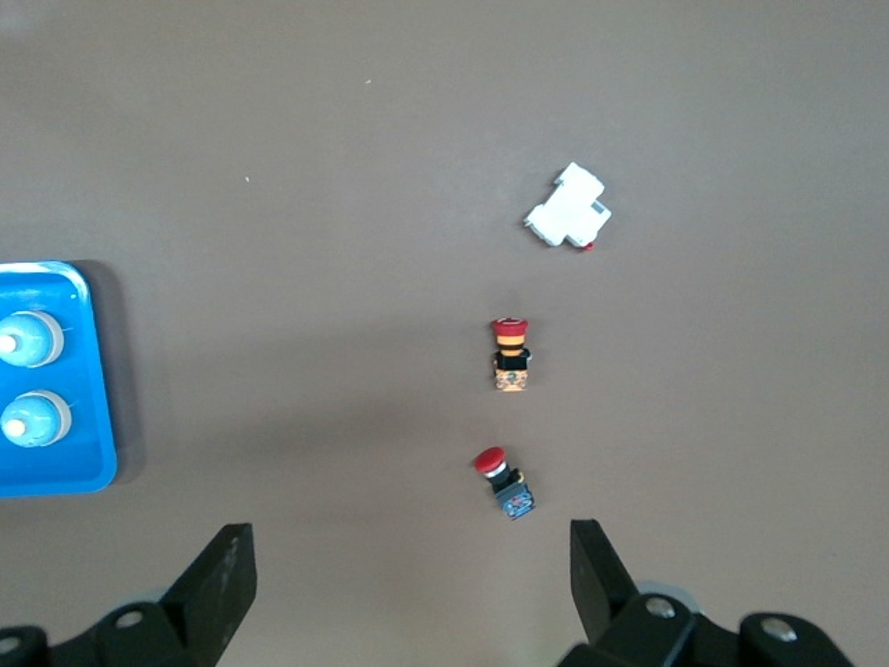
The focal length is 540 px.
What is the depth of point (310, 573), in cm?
65.5
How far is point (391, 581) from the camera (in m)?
0.656
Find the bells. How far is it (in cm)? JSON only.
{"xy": [32, 418], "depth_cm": 59.0}
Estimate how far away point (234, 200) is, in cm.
58.8
